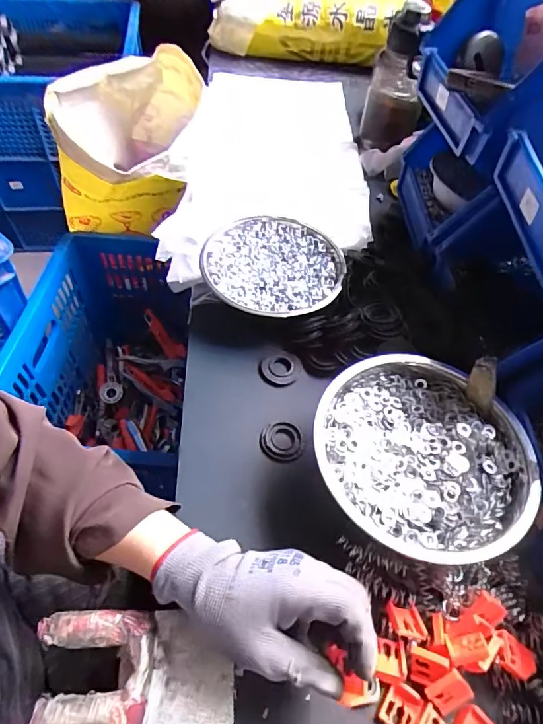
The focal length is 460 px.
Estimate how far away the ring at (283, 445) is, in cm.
45.8
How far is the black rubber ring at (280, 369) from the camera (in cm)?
51.2
